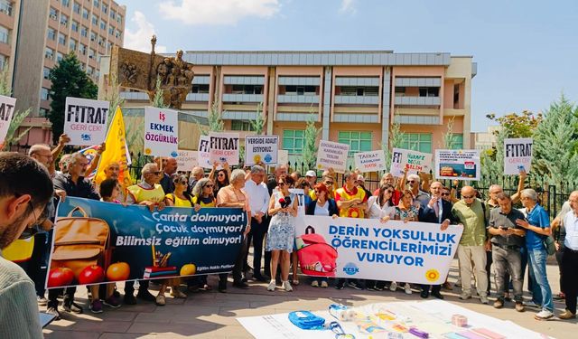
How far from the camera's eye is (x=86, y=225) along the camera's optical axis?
15.3ft

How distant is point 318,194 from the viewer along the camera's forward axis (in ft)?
22.6

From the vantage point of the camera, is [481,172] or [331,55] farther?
[331,55]

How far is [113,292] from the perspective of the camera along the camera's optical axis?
5082 mm

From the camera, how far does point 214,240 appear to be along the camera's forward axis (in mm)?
5867

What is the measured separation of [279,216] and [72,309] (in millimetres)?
3210

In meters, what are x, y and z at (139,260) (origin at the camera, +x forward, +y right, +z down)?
(5.09, -2.02, 1.23)

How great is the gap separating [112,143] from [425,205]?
241 inches

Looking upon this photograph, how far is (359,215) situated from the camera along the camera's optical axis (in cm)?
696

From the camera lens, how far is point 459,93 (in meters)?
39.2

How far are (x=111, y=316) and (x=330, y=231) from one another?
143 inches

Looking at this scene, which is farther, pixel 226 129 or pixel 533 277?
pixel 226 129

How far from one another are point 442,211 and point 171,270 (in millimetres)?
4661

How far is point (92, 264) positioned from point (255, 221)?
9.27 feet

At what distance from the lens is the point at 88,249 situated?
15.3 ft

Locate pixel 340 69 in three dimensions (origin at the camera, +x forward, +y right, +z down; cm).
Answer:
(3984, 549, -1059)

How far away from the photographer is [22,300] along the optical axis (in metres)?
0.95

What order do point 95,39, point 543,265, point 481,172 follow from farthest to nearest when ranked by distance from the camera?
1. point 95,39
2. point 481,172
3. point 543,265

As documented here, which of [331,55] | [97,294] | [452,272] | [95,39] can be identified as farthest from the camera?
[95,39]

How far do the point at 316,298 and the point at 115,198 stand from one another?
10.8 feet

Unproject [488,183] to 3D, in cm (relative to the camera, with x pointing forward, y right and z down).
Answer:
(1906, 1007, 68)

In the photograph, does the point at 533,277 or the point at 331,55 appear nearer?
the point at 533,277

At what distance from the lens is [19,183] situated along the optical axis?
1.13m
